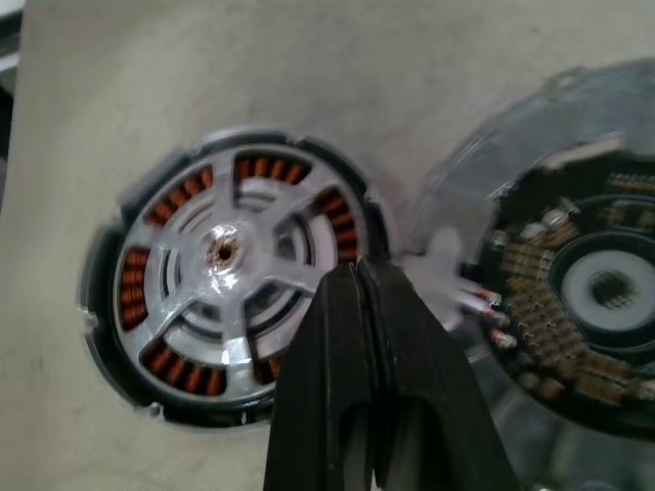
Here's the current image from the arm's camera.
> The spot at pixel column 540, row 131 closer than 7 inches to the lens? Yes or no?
yes
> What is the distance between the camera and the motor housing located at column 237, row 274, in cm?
about 12.1 centimeters
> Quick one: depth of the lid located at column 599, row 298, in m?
about 0.112 meters
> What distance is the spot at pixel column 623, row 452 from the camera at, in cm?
about 9.8 centimeters
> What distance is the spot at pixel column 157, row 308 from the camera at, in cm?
about 12.1 centimeters
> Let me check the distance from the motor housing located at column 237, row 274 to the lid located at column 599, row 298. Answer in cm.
about 10.4 centimeters
